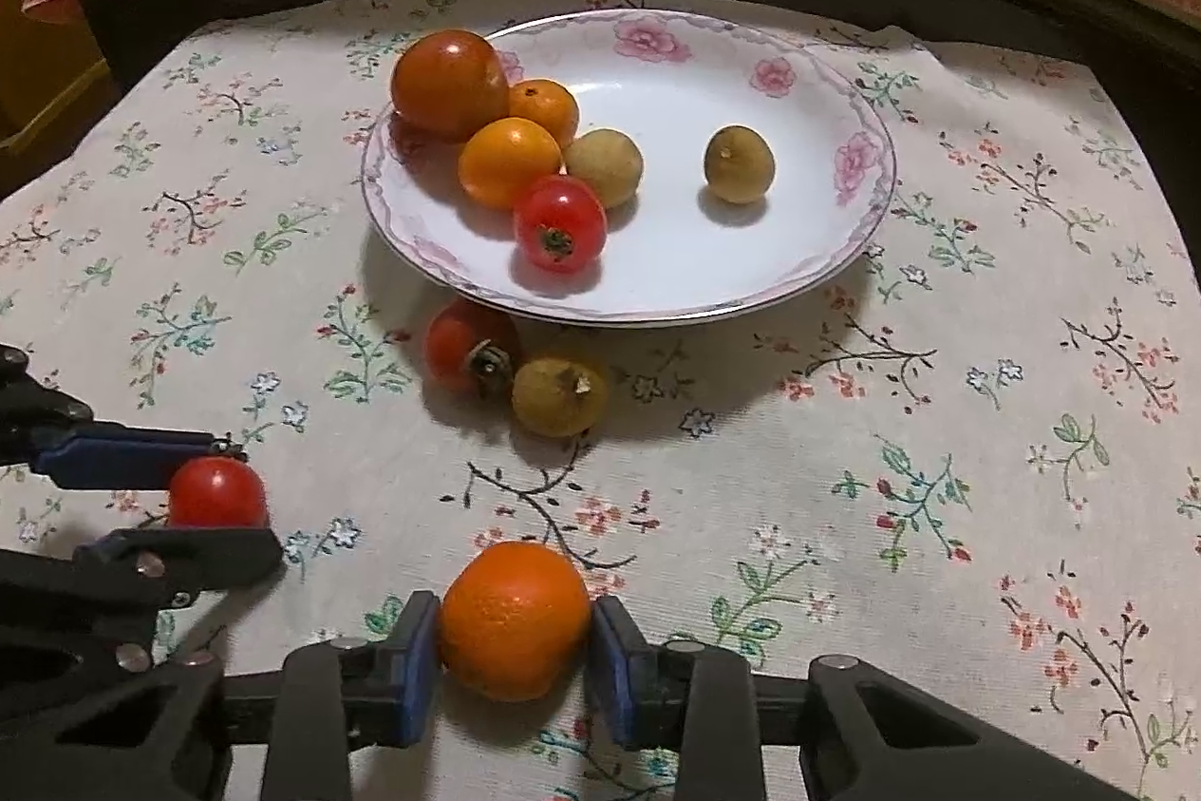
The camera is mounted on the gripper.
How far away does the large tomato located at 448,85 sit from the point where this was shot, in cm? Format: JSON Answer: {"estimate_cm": 21.8}
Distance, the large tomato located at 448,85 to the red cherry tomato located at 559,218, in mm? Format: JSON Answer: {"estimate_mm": 68}
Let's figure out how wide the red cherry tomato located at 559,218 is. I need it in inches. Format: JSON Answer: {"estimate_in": 1.1}
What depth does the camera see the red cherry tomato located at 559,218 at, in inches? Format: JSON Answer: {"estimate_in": 7.9}
